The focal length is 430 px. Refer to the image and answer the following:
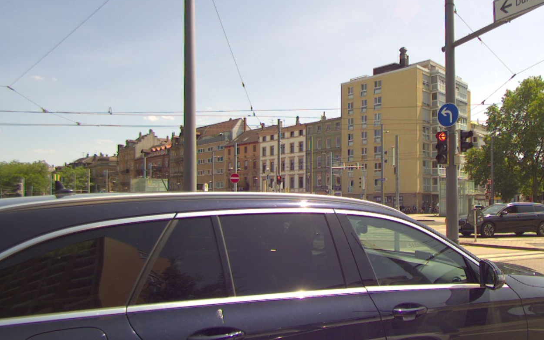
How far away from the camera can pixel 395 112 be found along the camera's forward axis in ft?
228

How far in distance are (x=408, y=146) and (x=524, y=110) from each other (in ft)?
56.7

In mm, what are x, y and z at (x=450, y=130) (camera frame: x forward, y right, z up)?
(72179, 31031, 6662)

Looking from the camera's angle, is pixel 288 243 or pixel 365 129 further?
pixel 365 129

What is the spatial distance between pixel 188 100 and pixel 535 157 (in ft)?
210

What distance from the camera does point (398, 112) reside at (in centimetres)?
6914

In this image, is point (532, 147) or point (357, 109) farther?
point (357, 109)

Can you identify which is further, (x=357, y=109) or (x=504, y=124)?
(x=357, y=109)

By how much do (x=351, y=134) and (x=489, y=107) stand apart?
23087mm

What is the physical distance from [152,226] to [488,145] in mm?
66096

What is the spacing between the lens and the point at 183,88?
372 inches

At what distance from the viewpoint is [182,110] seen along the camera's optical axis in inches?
372

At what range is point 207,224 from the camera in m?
2.01

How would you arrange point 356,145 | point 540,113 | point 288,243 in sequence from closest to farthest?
point 288,243
point 540,113
point 356,145

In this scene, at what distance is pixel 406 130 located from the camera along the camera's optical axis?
222 ft

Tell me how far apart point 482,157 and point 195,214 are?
7207 centimetres

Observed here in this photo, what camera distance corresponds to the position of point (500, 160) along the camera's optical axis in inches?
2431

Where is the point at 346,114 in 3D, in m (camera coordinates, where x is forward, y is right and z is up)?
(77.29, 13.61, 9.62)

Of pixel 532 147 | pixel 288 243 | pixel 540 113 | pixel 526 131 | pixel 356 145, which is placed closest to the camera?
pixel 288 243

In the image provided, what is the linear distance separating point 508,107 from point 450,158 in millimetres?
12799

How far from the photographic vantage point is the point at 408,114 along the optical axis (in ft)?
222

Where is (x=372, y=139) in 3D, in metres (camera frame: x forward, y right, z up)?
(72.79, 17.43, 5.03)

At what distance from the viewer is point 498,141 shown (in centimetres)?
6324
